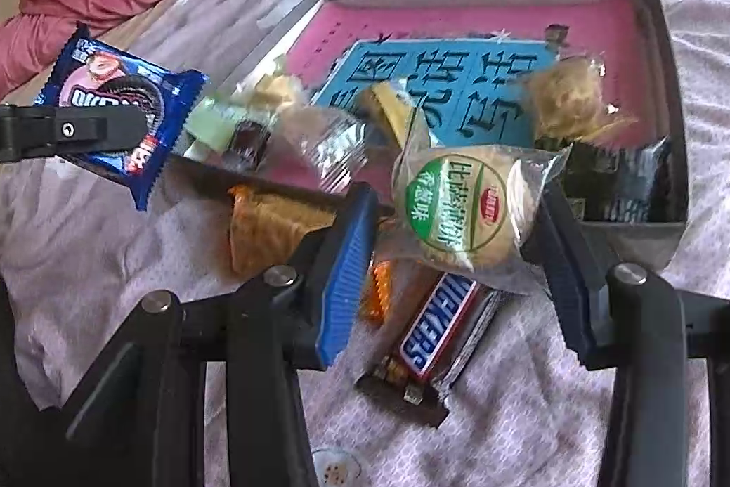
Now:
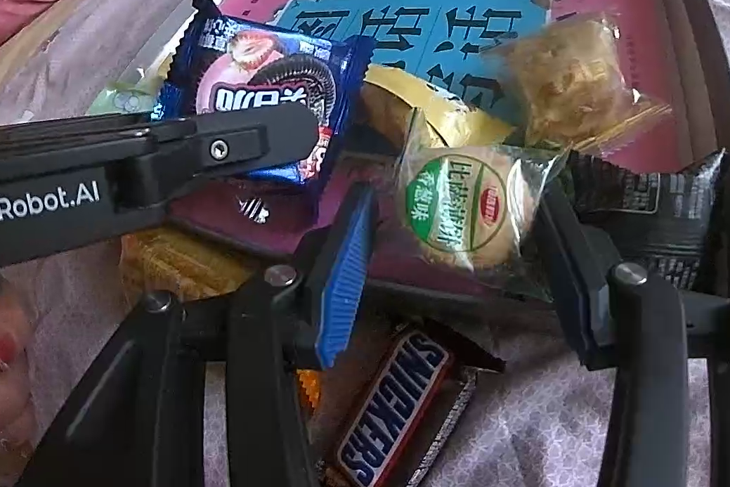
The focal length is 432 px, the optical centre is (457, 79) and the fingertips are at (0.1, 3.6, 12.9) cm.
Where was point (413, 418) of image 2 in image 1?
[457, 316]
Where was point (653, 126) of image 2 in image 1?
[624, 131]
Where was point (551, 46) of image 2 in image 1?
[556, 76]
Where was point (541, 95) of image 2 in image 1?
[546, 109]
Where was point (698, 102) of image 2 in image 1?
[663, 116]
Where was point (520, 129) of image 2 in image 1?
[531, 133]
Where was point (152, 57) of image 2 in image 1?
[243, 77]
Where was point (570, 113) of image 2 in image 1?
[565, 120]
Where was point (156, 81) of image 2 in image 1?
[252, 96]
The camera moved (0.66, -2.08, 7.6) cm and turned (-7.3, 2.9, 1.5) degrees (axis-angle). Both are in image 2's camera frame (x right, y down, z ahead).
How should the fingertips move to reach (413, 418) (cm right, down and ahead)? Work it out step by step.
Same point in image 1: (457, 316)
Lens distortion: too large to triangulate
Depth by eye ≈ 9.5 cm
Right of the camera ≈ -1.3 cm
Down from the camera ≈ 9.7 cm
From the fingertips = (right, down, depth) − fingertips = (-1.3, 9.7, 9.5) − (0.1, 3.6, 12.9) = (-1.4, 6.1, -3.4) cm
Is that point where the fingertips would close? no
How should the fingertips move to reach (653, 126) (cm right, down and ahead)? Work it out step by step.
Same point in image 1: (624, 131)
Lens distortion: large, but it has little effect on this depth
Without the rotation = (624, 131) rotated by (7.3, -2.9, -1.5) degrees = (599, 71)
Shift in y = 71 − 126 = -55 px
Pixels from centre = 71 − 79 = -8 px
Depth = (focal length × move down − pixels from centre × move ahead) ÷ shift = (432 × (-2.08) − (-8) × 7.6) ÷ (-55) = (-898.56 − (-60.8)) ÷ (-55) = -837.76 ÷ (-55) = 15.2 cm
Right of the camera ≈ 7.5 cm
Down from the camera ≈ 1.8 cm
From the fingertips = (right, down, depth) − fingertips = (7.5, 1.8, 15.2) − (0.1, 3.6, 12.9) = (7.4, -1.8, 2.3) cm
Is that point where the fingertips would close? no
